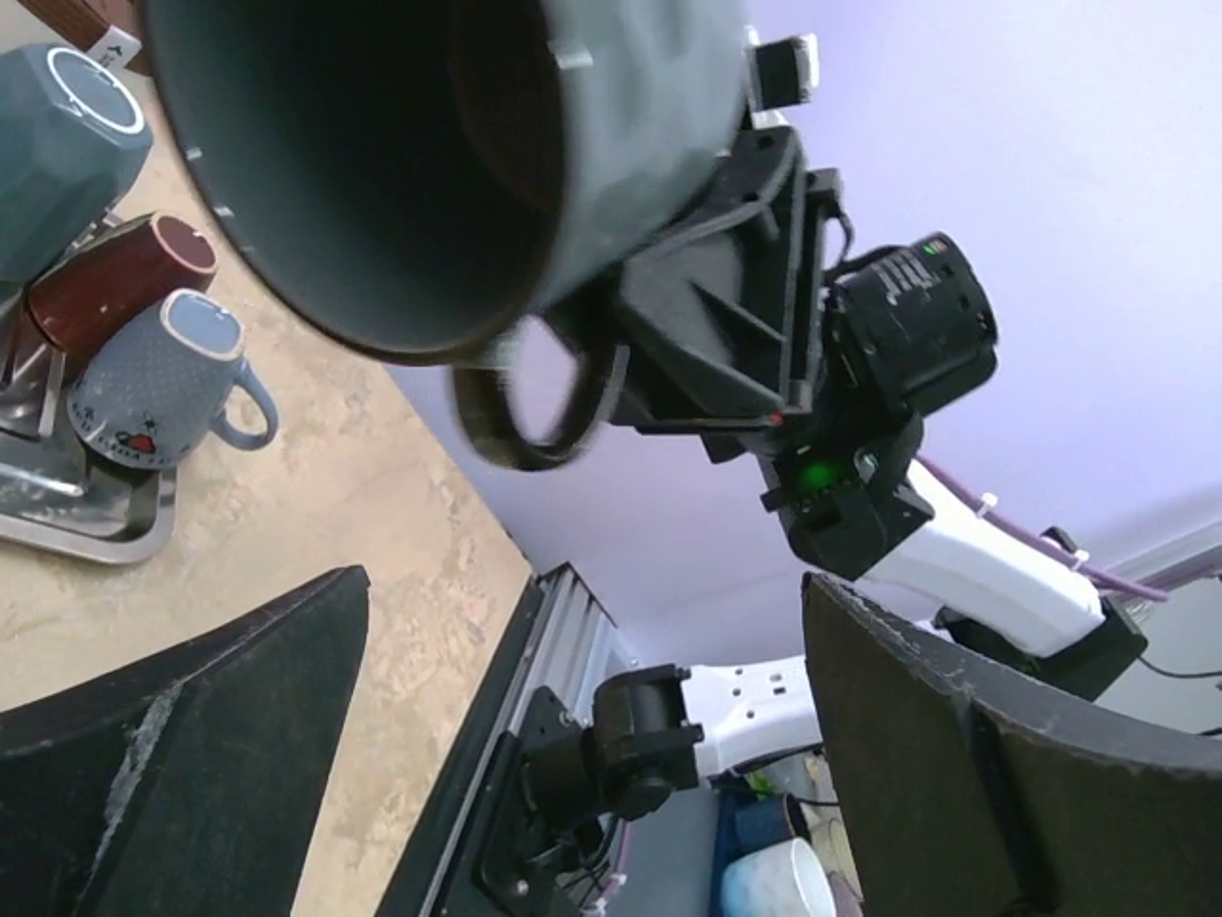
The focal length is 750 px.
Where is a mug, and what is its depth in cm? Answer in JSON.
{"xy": [149, 396], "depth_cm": 38.3}
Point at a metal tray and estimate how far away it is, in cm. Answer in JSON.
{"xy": [73, 505], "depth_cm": 37.6}
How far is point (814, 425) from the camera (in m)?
0.334
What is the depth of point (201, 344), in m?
0.380
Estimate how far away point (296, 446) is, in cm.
55.2
